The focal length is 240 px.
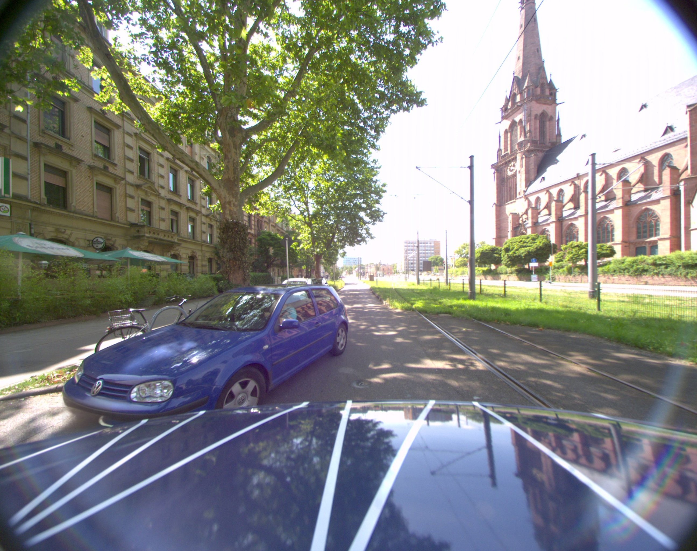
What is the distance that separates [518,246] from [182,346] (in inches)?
1953

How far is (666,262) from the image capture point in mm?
23454

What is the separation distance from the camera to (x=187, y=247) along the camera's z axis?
907 inches

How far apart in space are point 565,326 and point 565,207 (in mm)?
61539

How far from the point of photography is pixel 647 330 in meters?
6.30

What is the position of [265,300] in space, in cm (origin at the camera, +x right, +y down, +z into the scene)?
(-126, 33, 366)

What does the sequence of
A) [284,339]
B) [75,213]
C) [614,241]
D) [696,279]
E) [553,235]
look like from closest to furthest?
[284,339]
[75,213]
[696,279]
[614,241]
[553,235]

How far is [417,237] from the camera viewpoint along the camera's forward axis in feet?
105

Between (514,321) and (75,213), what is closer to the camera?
(514,321)

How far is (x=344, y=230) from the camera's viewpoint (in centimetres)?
2723

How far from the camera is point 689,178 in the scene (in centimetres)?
2703

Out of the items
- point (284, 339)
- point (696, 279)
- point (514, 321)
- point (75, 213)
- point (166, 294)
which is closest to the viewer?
point (284, 339)

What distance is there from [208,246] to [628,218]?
60.3 m

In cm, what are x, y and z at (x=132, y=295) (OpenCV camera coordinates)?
(-939, 74, 1058)

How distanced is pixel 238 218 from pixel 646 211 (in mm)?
56389

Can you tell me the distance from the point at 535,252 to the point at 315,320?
151 ft

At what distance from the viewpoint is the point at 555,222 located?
4817 cm

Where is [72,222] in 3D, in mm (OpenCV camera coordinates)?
(-15329, -3099, 13506)

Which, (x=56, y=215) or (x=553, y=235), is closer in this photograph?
(x=56, y=215)

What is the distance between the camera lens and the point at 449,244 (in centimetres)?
3189

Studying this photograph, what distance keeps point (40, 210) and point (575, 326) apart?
22.1 m

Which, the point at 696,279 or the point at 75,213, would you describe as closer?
the point at 75,213

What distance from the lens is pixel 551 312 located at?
9.29m
